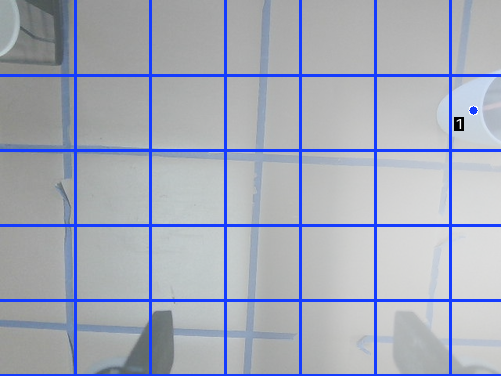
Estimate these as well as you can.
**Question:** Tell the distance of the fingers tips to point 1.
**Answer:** 318 mm

